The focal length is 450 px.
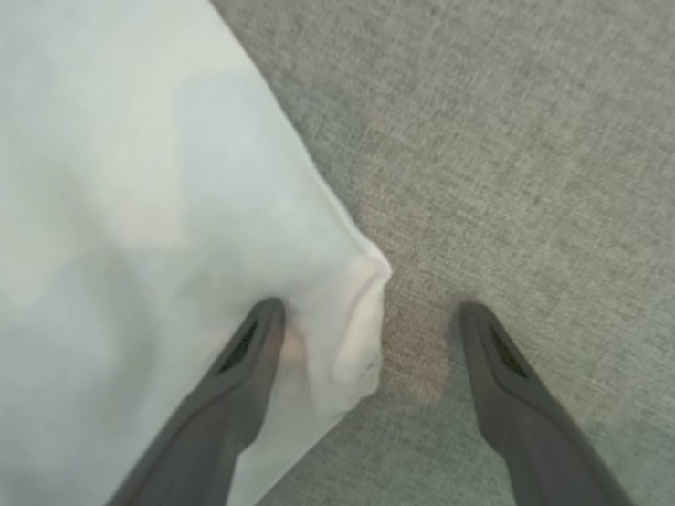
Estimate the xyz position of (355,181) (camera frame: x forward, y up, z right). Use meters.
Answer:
(0.089, 0.014, 0.004)

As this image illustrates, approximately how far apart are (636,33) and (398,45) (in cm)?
5.0

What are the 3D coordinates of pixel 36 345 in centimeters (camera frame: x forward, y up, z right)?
(9.0, -1.9, -6.0)

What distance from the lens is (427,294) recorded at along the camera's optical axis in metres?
0.094

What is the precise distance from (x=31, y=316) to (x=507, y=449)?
9.4cm

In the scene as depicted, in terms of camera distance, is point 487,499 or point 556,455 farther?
point 487,499

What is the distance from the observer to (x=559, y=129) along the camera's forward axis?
0.092 meters

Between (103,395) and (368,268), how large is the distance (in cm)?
6.0

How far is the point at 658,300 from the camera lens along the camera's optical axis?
3.85 inches

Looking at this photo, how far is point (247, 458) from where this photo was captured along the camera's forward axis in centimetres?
9.8

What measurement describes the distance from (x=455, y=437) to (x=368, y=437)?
2.0 cm

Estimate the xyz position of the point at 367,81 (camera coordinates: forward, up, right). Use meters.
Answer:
(0.087, 0.033, 0.006)

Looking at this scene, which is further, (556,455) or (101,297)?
(101,297)

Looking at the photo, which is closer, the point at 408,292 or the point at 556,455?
the point at 556,455

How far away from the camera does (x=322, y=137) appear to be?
3.46 inches

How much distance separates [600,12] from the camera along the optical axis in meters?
0.090

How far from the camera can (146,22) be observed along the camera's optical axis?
0.084 metres

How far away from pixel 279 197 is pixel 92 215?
3.6 centimetres

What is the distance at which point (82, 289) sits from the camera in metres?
0.090

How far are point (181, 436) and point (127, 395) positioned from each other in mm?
32

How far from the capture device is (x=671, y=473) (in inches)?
4.11
